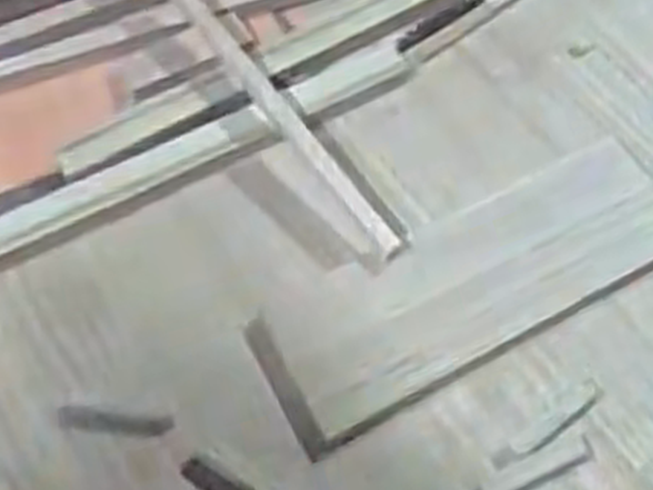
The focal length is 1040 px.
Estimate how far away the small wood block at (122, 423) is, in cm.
64.6
